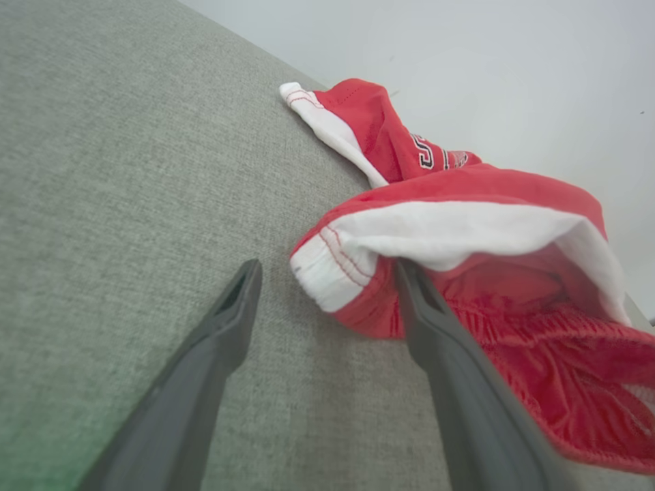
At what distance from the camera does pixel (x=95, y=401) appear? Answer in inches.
2.9 inches
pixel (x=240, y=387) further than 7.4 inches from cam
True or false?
False
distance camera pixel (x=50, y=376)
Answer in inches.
2.8 inches
